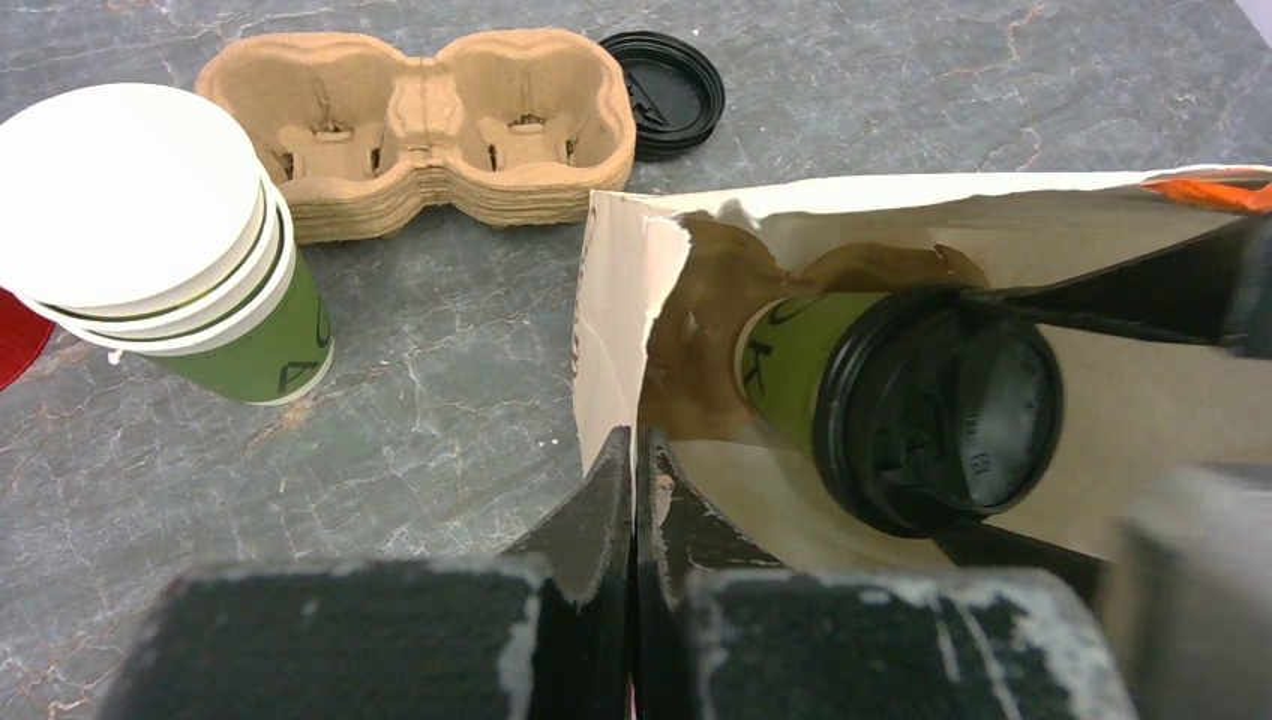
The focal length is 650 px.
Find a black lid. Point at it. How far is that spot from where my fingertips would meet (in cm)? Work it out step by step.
Where the fingertips would meet: at (638, 443), depth ~ 14.9 cm
Black lid: at (942, 390), depth ~ 20.5 cm
Ahead = object depth - fingertip depth = 20.5 - 14.9 = 5.6 cm
Right of the fingertips ~ 9.6 cm
Down from the fingertips ~ -1.0 cm
Total distance = sqrt(ahead**2 + right**2 + down**2) = sqrt(5.6**2 + 9.6**2 + (-1.0)**2) = 11.2 cm
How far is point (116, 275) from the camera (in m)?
0.20
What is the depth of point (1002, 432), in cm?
20.8
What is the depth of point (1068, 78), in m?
0.53
